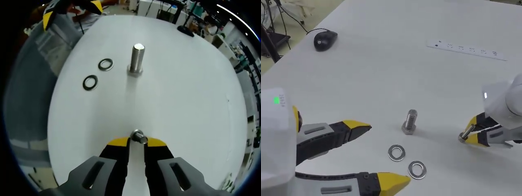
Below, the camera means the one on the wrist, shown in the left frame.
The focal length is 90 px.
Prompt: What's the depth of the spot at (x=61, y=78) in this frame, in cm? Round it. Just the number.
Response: 16

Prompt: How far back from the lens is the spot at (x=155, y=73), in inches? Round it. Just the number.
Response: 7

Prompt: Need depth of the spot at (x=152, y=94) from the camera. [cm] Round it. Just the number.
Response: 16

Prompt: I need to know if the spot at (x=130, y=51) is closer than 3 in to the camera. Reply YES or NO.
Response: NO

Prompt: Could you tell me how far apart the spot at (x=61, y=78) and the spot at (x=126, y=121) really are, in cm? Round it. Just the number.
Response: 19

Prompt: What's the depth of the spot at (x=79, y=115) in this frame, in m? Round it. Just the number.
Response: 0.14

